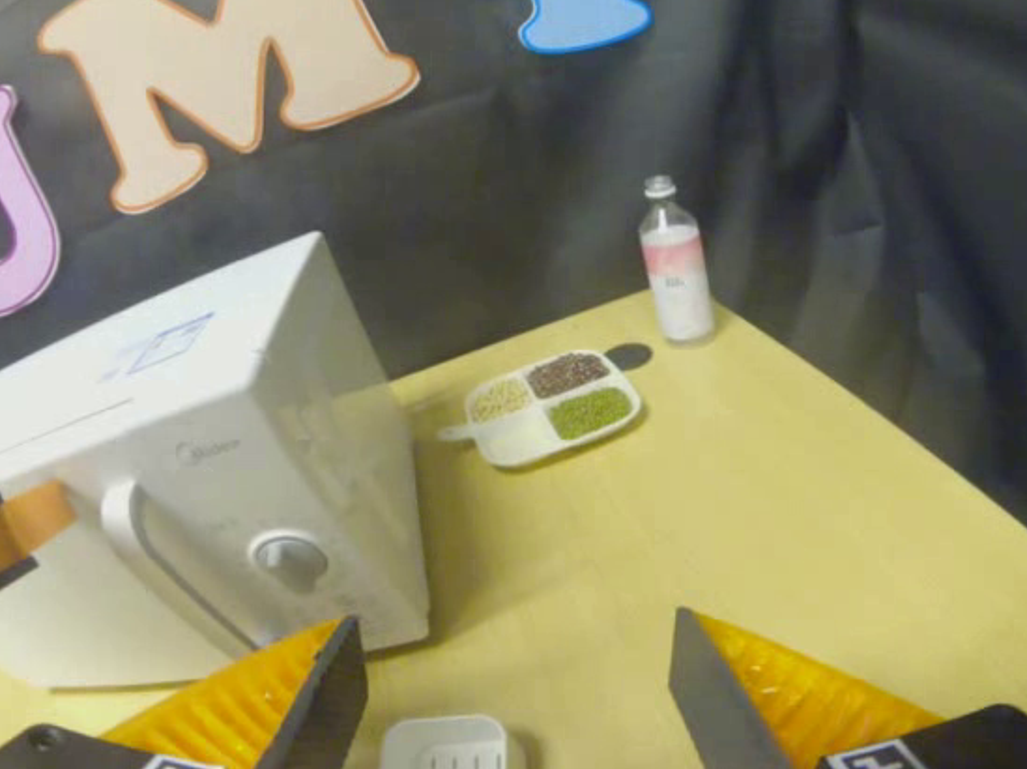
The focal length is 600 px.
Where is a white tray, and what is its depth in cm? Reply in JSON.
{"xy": [517, 436], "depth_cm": 51.0}
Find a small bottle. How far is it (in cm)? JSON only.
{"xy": [666, 231], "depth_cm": 50.3}
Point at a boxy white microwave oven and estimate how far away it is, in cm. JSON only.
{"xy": [210, 418], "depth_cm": 24.1}
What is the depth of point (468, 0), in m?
0.486
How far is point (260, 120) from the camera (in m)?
0.508
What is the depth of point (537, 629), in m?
0.348
